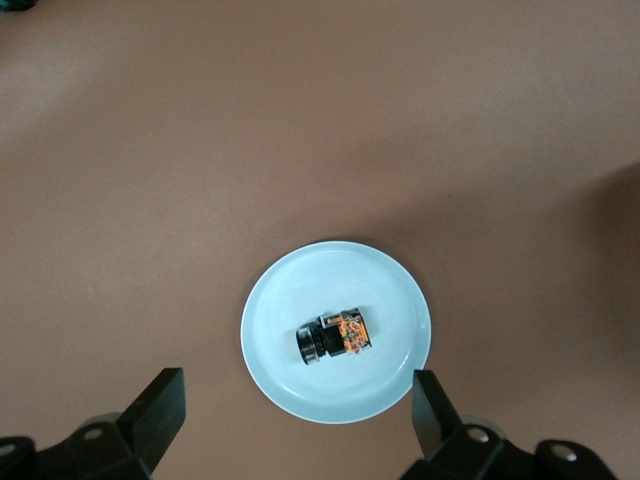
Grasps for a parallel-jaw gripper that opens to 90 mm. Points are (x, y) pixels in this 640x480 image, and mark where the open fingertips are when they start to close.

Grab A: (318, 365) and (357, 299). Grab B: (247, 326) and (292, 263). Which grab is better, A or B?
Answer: A

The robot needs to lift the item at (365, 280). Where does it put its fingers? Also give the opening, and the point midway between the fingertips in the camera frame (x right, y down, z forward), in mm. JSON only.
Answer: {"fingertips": [[316, 302], [351, 359]], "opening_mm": 69, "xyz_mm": [11, 87, 389]}

